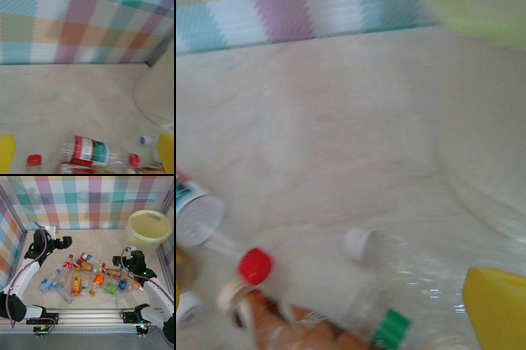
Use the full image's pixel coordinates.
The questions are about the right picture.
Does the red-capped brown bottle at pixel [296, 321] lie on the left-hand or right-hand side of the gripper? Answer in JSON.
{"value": "left"}
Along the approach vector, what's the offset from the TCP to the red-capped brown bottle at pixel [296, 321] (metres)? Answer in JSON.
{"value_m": 0.082}
